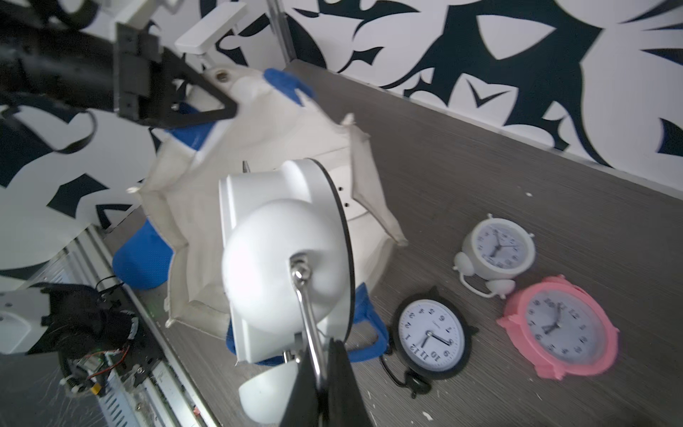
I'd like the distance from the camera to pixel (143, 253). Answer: 51.0 centimetres
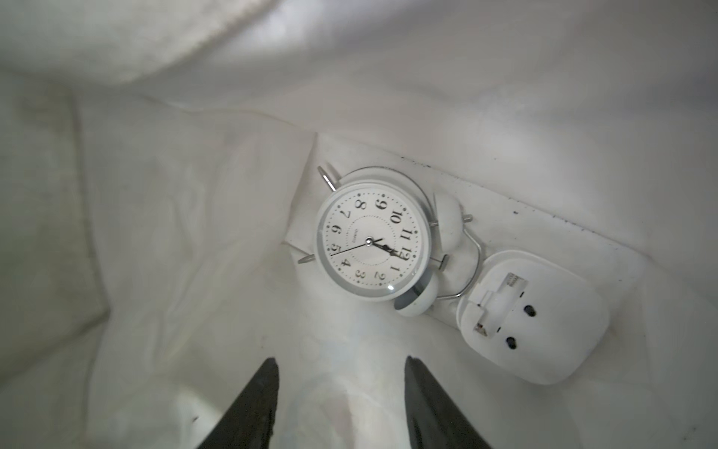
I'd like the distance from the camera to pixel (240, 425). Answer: 6.6 centimetres
